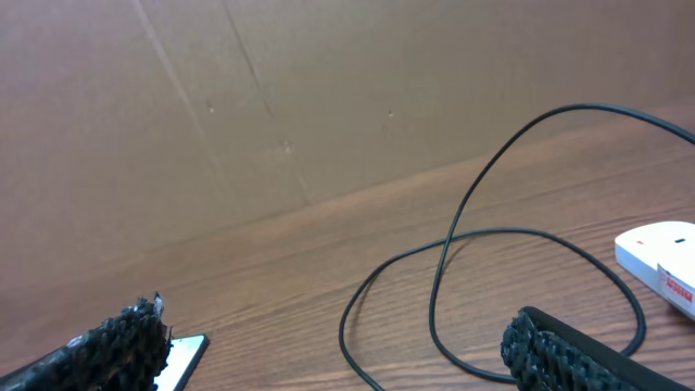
**Question:** How far should I advance the hand so its fingertips are level with the white adapter? Round it.
**Answer:** 17 centimetres forward.

**Question:** What lateral offset separates the phone from the gripper's fingertips? Round it.
**Answer:** Just about 18 centimetres to the left.

**Question:** Which direction, left or right, aligns the end effector with the white adapter?
**Answer:** Right, judging by the image.

**Question:** Using the camera on the wrist, should the hand be nudged up or down to point right at the phone?
**Answer:** Direction: down.

